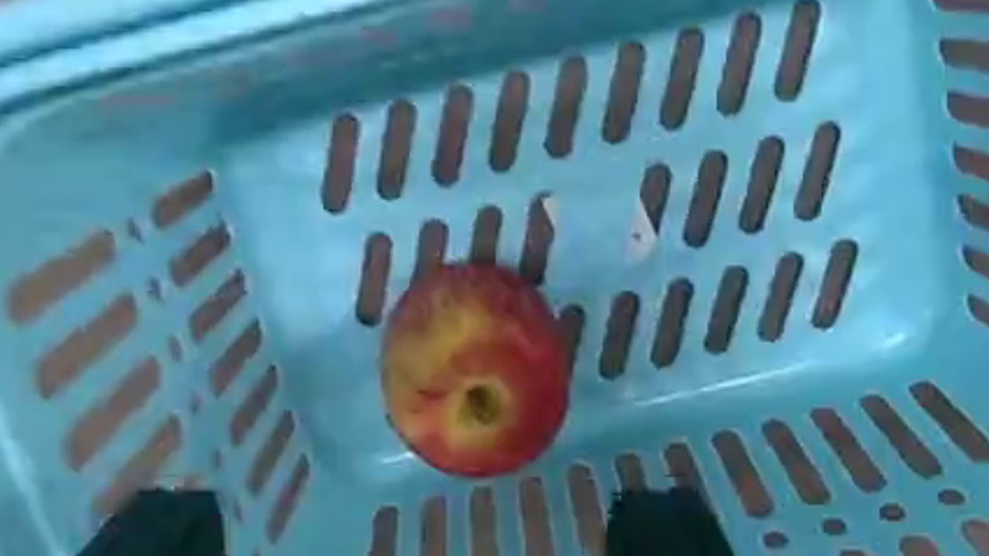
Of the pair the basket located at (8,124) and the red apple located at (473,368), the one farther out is the red apple.
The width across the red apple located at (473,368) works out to 6.3 centimeters.
